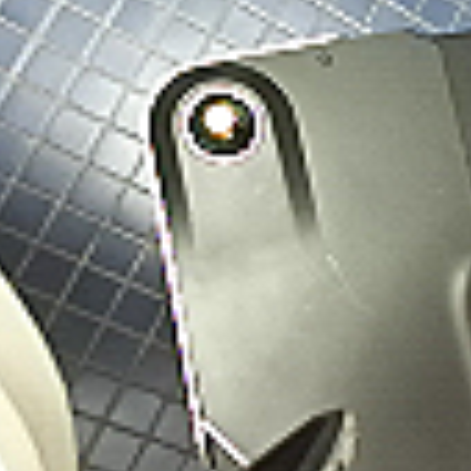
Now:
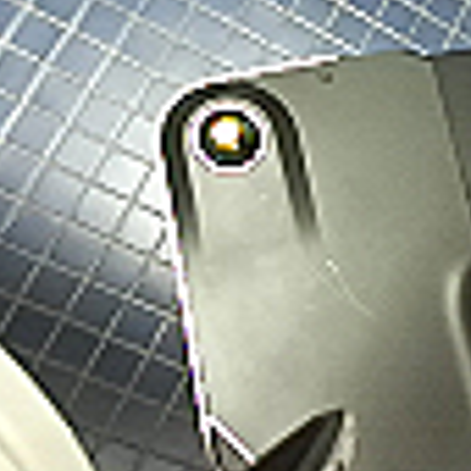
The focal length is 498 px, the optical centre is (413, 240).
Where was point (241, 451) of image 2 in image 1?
[235, 457]
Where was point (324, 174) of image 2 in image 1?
[324, 165]
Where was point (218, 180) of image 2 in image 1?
[211, 169]
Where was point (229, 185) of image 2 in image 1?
[223, 175]
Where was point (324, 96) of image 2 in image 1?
[323, 80]
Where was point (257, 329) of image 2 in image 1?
[253, 328]
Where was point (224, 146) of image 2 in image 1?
[217, 135]
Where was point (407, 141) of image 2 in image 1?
[411, 129]
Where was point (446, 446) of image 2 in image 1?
[448, 449]
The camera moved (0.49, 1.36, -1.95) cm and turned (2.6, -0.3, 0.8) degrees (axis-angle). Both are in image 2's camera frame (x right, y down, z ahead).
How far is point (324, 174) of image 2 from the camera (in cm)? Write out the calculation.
Same point in image 1: (324, 165)
Lens distortion: small
Without the rotation = (324, 165) rotated by (-2.6, 0.3, -0.8) degrees = (326, 189)
Disparity in y = 189 − 174 = 15 px
Pixels from centre = 189 − 240 = -51 px
Depth = (focal length × move down − pixels from centre × move ahead) / disparity = (498 × 1.36 − (-51) × (-1.95)) / 15 = (677.28 − 99.45) / 15 = 577.83 / 15 = 38.5 cm
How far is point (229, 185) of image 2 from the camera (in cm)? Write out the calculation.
Same point in image 1: (223, 175)
Lens distortion: small
Without the rotation = (223, 175) rotated by (-2.6, 0.3, -0.8) degrees = (226, 201)
Disparity in y = 201 − 185 = 16 px
Pixels from centre = 201 − 240 = -39 px
Depth = (focal length × move down − pixels from centre × move ahead) / disparity = (498 × 1.36 − (-39) × (-1.95)) / 16 = (677.28 − 76.05) / 16 = 601.23 / 16 = 37.6 cm
